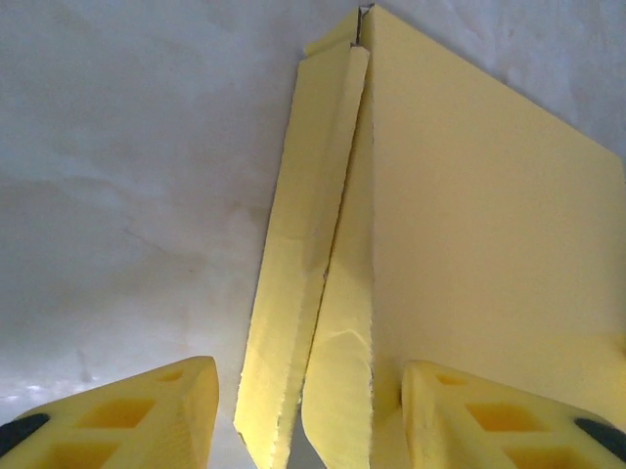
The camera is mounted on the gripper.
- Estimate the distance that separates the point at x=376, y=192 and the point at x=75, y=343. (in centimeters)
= 9.3
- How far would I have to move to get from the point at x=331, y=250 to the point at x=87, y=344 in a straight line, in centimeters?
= 7.5
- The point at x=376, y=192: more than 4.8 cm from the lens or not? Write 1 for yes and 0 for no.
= 1
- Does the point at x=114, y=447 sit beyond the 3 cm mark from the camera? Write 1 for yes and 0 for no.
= 1
